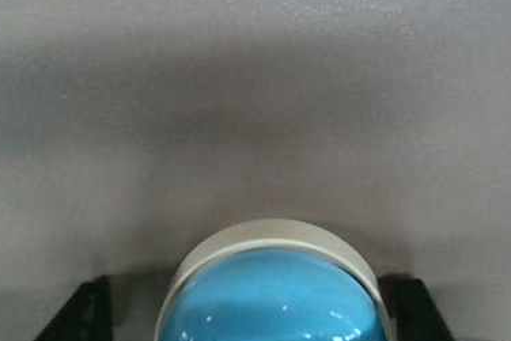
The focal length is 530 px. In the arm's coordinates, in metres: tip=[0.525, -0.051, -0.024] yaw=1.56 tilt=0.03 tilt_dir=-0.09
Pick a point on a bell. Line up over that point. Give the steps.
Bell: pixel (272, 337)
Where the gripper would land: (252, 294)
Error right in the picture ≈ 0.007 m
Error up in the picture ≈ 0.015 m (as if seen from straight overhead; perspective puts the point's pixel below the landing spot)
Picture right, in the arm's axes = (cos(yaw), sin(yaw)) = (cos(1.56), sin(1.56)) = (0.011, 1.000)
Picture up, in the arm's axes = (-sin(yaw), cos(yaw)) = (-1.000, 0.011)
Move = error right * picture right + error up * picture up = 0.007 * (0.011, 1.000) + 0.015 * (-1.000, 0.011) = (-0.015, 0.007) m
New position = tip + move = (0.525, -0.051) + (-0.015, 0.007) = (0.510, -0.044) m
Distance to move = sqrt((-0.015)^2 + 0.007^2) = 0.017 m
Already lined up (within 0.02 m)? 0.017 < 0.02, so yes
